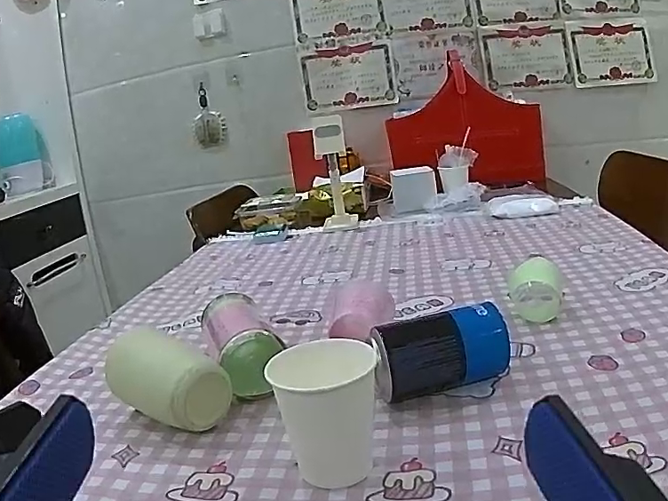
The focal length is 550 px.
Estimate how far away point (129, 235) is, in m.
1.850
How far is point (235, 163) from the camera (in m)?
1.717
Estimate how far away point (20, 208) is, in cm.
152.5
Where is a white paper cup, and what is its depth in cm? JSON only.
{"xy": [337, 404], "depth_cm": 32.7}
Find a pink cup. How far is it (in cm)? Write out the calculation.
Location: (361, 304)
Edges: (328, 310), (394, 310)
Size in pixels = 394 - 328 = 66 px
Physical size ≈ 6.8 cm
Depth = focal length · physical size / size in pixels = 550 · 6.8 / 66 = 56.7 cm
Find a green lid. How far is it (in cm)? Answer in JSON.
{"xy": [248, 352], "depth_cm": 48.1}
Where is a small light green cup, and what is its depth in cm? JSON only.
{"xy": [534, 288], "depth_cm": 53.9}
